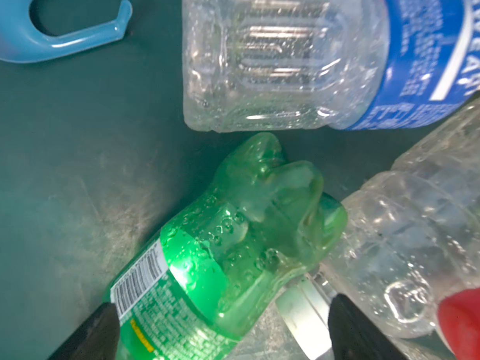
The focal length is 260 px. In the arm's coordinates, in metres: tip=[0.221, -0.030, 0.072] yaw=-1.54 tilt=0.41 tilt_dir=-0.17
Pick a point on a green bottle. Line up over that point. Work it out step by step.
Green bottle: at (191, 294)
Spot straight below the gripper: (214, 303)
Offset right in the image ≈ -0.009 m
Offset up in the image ≈ 0.003 m
Image right, in the arm's axes = (cos(yaw), sin(yaw)) = (cos(-1.54), sin(-1.54)) = (0.031, -1.000)
Image up, in the arm's axes = (-sin(yaw), cos(yaw)) = (1.000, 0.031)
Move = offset right * image right + offset up * image up = -0.009 * (0.031, -1.000) + 0.003 * (1.000, 0.031) = (0.003, 0.009) m
Target = tip + move = (0.221, -0.030) + (0.003, 0.009) = (0.224, -0.021) m
Distance to move = sqrt(0.003^2 + 0.009^2) = 0.009 m
Lined up to begin with (within 0.02 m)? 0.009 < 0.02, so yes
